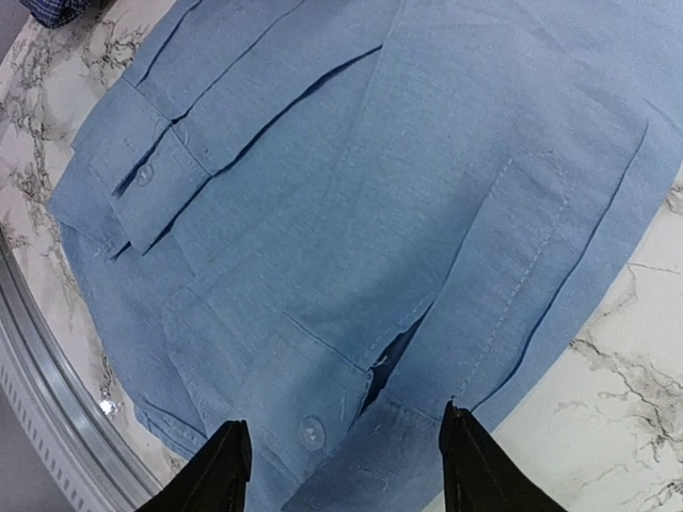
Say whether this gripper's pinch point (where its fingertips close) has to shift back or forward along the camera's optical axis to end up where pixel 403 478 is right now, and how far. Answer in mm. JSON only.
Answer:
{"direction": "forward", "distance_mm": 25}

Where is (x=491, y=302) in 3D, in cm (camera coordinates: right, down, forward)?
(5.7, 1.7, 12.3)

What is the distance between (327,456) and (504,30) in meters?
0.191

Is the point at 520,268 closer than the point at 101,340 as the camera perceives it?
Yes

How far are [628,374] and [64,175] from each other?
0.337 m

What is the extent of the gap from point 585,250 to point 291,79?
147 mm

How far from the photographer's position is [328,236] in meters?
0.145

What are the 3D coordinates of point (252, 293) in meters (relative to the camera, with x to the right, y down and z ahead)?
(-0.034, 0.017, 0.154)

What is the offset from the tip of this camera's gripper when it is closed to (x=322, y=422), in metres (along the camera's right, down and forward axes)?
(-0.005, 0.011, 0.034)

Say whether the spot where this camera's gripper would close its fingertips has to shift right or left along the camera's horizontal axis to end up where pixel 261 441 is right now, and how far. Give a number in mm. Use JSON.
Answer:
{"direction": "left", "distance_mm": 30}

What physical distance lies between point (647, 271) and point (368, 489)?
143 millimetres

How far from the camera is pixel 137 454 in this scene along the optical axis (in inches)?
7.05

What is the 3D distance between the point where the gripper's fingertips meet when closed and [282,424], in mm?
48

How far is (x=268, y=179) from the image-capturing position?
0.160 meters

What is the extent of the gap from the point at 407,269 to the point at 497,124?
6.6cm

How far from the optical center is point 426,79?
0.134 metres

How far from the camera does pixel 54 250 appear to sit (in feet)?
0.709

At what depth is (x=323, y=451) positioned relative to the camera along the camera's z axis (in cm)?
12.5

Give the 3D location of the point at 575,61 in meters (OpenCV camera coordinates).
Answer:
(0.105, -0.084, 0.120)

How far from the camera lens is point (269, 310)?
15.0 centimetres

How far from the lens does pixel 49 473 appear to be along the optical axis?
0.694 ft

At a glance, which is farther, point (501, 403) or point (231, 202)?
point (231, 202)

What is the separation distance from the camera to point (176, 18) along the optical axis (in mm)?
181

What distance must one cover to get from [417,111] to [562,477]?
0.165 metres

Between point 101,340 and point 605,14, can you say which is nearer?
point 605,14
